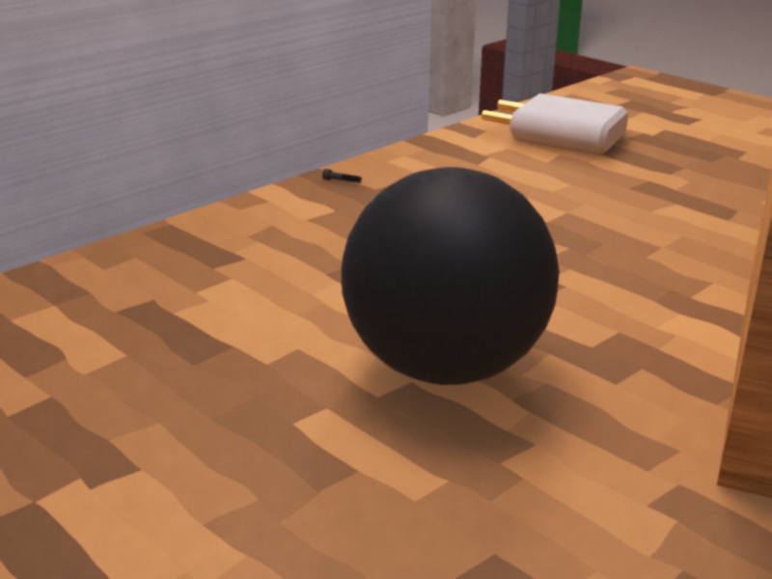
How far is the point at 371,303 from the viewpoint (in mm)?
263

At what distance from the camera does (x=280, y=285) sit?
1.125ft

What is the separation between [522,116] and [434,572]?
0.283 metres

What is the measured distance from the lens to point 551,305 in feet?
0.893

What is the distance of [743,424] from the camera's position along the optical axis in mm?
241

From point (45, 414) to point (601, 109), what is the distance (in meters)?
0.295

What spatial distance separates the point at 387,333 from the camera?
26.4cm

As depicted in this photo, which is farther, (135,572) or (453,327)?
(453,327)

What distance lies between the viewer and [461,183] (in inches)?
10.43

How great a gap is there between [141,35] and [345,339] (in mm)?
306

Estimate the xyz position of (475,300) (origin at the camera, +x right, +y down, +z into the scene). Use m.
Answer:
(0.022, 0.003, 0.254)

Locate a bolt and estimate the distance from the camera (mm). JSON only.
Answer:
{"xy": [340, 176], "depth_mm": 423}

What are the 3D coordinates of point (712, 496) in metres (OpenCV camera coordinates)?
(0.079, 0.050, 0.247)

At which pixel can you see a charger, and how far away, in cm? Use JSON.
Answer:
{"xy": [564, 123], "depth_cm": 45.6}

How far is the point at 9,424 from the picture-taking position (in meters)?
0.271

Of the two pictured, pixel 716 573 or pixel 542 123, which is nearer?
pixel 716 573

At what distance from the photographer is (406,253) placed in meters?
0.256

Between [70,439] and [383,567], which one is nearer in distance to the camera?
[383,567]

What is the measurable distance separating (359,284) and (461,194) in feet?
0.116
